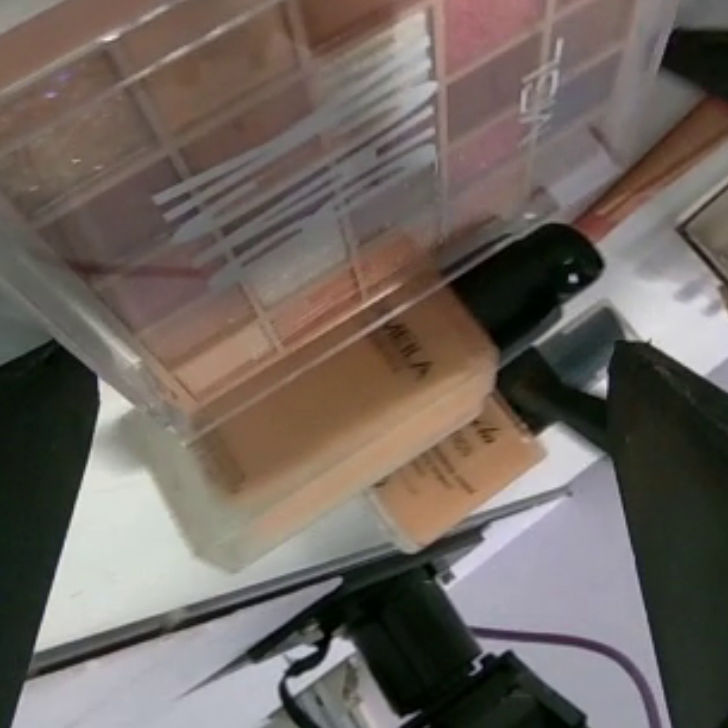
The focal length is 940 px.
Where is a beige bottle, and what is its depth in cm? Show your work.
Pixel: (448, 481)
Edges: (388, 527), (522, 424)
Span in pixels = sqrt((522 - 388)**2 + (527 - 424)**2) = 169 px
Real span ~ 5.0 cm
Depth = focal length * real span / span in pixels = 940 * 5.0 / 169 = 27.8 cm
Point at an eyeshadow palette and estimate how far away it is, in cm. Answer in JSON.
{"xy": [220, 158], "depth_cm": 12.0}
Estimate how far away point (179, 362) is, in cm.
15.4
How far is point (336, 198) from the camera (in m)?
0.143
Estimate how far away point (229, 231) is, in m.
0.133
